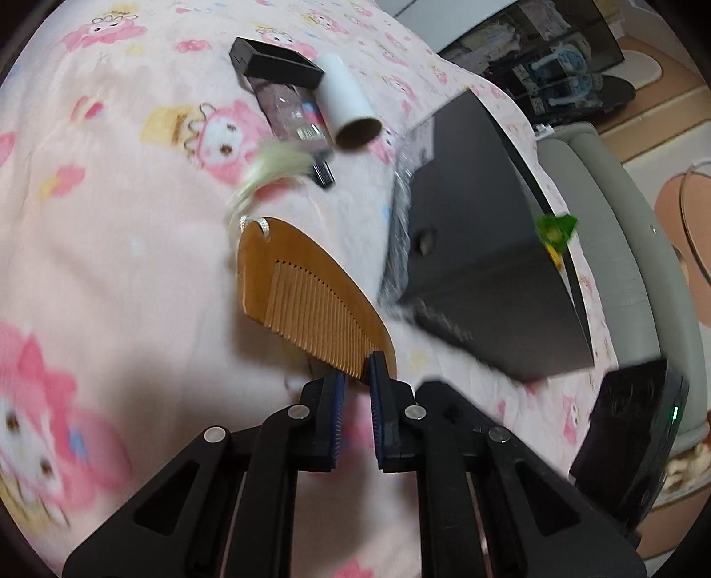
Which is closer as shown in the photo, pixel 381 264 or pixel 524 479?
pixel 524 479

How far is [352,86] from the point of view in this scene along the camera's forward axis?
18.2cm

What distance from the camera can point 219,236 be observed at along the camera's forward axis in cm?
11.4

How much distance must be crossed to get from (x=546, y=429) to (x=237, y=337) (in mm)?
371

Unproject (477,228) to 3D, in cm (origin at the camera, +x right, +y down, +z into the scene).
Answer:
(6.9, -3.4, 14.0)

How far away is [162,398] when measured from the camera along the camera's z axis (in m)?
0.078

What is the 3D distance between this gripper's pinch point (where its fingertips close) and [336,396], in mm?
41

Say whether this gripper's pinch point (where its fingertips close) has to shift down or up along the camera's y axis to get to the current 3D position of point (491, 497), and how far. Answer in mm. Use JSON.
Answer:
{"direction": "down", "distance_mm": 19}

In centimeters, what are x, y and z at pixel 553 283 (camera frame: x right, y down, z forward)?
(11.9, -0.4, 13.0)

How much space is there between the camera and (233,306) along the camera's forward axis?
0.109 meters

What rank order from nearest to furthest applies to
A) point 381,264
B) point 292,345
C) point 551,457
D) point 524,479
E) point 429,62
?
point 524,479 → point 292,345 → point 381,264 → point 551,457 → point 429,62

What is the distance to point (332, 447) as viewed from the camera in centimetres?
6.8

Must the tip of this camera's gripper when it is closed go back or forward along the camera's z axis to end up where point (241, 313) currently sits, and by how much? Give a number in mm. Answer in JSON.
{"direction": "back", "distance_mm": 20}

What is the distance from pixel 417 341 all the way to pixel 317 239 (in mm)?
98

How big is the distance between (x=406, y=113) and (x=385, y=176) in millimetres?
162

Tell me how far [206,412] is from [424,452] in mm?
82

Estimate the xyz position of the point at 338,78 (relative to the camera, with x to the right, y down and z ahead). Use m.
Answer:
(-0.012, -0.179, 0.179)

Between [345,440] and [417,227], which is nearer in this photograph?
[345,440]

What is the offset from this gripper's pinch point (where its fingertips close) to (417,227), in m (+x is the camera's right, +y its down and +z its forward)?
(0.045, -0.078, 0.052)

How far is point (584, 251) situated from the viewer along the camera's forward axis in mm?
711

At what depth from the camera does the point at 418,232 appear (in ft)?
0.589

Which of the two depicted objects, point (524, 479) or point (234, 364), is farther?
point (234, 364)

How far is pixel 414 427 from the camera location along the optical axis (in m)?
0.072

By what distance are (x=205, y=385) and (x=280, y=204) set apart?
101 millimetres

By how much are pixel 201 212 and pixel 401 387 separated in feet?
0.379

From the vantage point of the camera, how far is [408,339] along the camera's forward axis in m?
0.180

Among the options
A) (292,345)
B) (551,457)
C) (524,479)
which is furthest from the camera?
(551,457)
